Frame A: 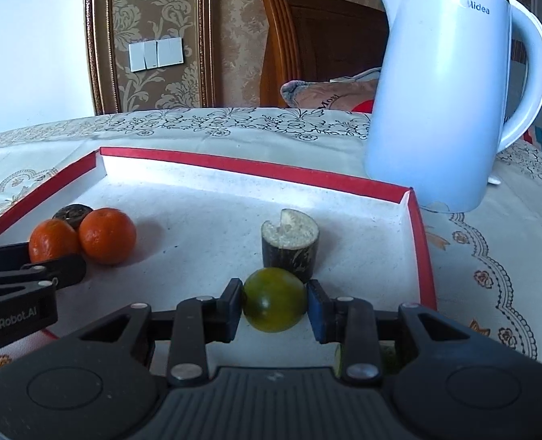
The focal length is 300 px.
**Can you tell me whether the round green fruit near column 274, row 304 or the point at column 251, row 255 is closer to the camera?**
round green fruit near column 274, row 304

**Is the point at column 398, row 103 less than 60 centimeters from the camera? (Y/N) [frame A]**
Y

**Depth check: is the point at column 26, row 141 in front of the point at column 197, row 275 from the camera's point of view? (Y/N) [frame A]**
N

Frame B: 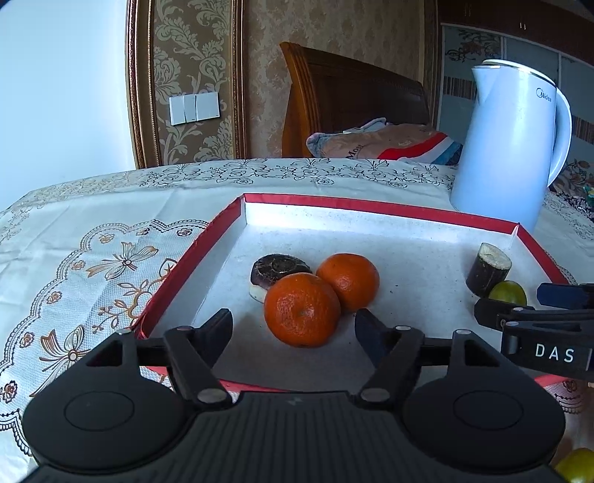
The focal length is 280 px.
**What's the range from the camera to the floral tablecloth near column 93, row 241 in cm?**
26.3

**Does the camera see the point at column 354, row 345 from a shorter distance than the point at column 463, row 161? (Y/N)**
Y

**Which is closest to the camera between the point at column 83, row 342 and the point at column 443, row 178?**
point at column 83, row 342

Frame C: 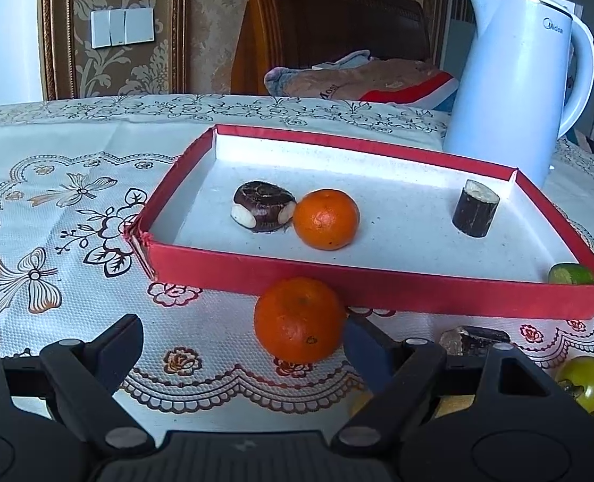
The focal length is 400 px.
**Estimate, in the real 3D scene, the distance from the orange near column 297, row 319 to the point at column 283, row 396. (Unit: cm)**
3.6

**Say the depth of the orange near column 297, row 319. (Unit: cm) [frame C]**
17.6

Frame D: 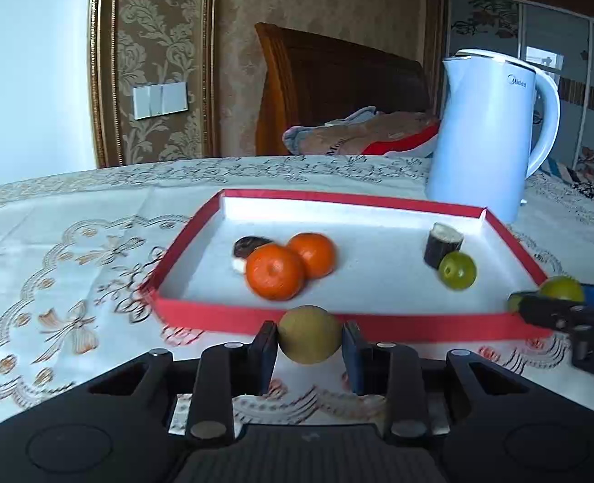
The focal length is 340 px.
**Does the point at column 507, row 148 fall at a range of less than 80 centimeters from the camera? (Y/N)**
Y

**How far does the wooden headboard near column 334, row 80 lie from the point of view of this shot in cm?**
139.8

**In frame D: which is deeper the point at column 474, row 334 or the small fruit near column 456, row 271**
small fruit near column 456, row 271

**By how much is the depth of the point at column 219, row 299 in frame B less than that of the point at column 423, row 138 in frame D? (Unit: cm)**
128.0

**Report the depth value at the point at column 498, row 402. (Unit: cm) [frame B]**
4.7

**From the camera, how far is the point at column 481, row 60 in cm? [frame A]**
18.6

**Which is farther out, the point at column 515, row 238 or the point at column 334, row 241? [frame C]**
point at column 515, row 238

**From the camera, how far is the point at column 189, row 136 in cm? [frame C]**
42.1

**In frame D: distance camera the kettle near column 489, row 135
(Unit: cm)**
38.0

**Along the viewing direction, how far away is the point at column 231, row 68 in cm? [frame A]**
101.5

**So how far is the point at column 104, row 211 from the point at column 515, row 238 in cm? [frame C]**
34.2

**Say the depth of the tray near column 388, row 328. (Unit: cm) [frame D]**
21.4

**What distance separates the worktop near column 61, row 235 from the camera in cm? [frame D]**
34.8

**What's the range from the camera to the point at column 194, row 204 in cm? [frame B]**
33.7

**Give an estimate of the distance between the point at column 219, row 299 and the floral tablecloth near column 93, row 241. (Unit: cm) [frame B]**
19.7

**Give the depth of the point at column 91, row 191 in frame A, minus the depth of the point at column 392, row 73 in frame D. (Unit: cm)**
-160.1

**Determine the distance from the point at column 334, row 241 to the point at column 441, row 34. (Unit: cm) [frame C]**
368.8

